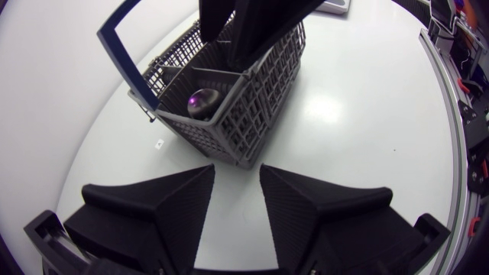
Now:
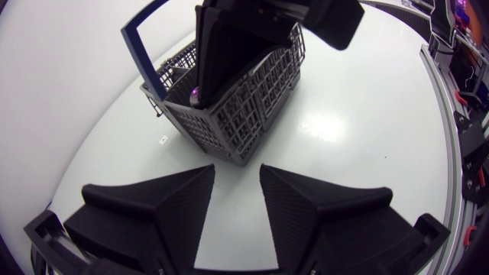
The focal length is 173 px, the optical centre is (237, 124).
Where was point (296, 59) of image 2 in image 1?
[298, 48]
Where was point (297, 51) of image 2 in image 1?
[298, 39]
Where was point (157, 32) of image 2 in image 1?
[140, 29]
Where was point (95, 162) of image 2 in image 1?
[93, 171]
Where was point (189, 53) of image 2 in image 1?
[179, 49]
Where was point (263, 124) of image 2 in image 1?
[268, 123]
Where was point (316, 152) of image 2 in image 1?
[323, 147]
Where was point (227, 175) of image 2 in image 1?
[232, 178]
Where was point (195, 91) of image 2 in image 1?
[192, 100]
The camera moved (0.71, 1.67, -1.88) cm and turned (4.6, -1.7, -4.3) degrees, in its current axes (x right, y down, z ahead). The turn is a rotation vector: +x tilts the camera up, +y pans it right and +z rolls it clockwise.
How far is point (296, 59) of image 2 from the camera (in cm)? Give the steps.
In image 1: (298, 48)
Lens distortion: too large to triangulate
Depth by eye: about 25.0 cm
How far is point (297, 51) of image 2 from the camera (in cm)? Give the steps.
In image 1: (298, 39)
Lens distortion: too large to triangulate
Depth by eye: about 24.4 cm
